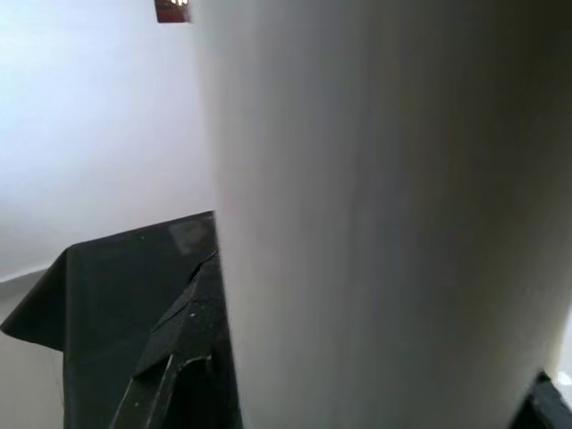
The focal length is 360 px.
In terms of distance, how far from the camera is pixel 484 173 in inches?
1.90

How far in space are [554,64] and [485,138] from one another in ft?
0.04

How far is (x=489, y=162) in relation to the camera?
0.05 metres

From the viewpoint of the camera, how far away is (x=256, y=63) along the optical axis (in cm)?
6.3

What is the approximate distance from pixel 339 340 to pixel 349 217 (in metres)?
0.02

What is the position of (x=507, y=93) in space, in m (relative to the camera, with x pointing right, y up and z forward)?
(0.028, 0.015, 0.045)

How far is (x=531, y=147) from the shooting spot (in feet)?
0.15

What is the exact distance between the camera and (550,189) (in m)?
0.05

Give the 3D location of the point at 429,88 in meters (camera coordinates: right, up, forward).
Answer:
(0.018, 0.016, 0.046)

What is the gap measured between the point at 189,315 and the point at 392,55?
0.184 ft

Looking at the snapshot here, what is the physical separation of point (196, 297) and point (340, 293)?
3.3 cm

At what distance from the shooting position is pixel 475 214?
4.9cm

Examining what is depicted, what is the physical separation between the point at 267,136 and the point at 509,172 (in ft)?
0.11

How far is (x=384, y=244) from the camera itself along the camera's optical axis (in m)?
0.05

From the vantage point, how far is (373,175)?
4.9cm

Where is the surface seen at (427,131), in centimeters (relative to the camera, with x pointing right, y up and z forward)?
(1.9, 1.0, 4.7)

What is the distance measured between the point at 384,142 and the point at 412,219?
0.01 m

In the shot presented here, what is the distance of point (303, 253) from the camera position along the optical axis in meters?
0.05
